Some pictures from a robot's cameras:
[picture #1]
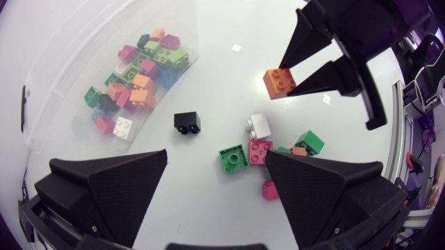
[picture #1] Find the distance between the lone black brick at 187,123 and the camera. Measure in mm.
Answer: 205 millimetres
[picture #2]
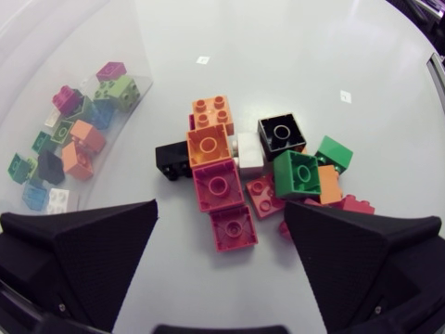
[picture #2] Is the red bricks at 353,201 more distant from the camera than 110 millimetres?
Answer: yes
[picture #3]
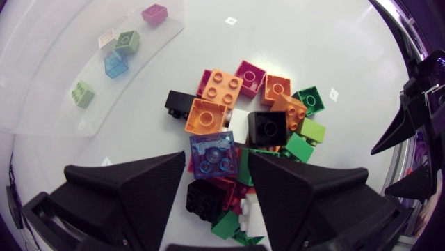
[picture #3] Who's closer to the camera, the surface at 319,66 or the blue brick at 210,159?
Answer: the blue brick at 210,159
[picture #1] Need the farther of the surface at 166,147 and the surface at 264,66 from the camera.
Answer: the surface at 264,66
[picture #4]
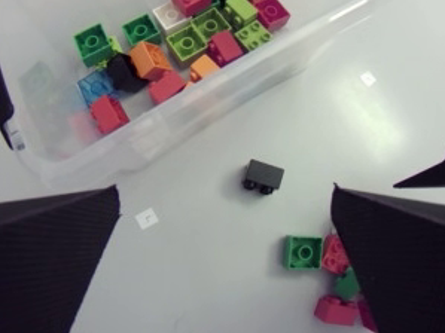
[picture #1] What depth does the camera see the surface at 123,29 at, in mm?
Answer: 107 millimetres
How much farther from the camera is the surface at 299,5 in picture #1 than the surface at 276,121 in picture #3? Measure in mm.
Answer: 199 millimetres
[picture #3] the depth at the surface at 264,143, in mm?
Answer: 133 millimetres
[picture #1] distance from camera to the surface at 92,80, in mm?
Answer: 110 millimetres
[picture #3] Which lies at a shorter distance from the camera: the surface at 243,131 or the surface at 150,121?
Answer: the surface at 243,131
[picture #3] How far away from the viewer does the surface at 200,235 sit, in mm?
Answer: 150 millimetres
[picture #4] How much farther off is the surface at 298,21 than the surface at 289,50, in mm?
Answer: 189 millimetres
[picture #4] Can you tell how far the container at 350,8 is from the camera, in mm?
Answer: 165 millimetres
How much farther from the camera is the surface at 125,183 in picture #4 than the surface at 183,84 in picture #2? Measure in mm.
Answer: 73 millimetres
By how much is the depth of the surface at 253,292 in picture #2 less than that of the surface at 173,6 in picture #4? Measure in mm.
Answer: 168 millimetres
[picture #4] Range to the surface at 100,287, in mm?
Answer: 300 millimetres
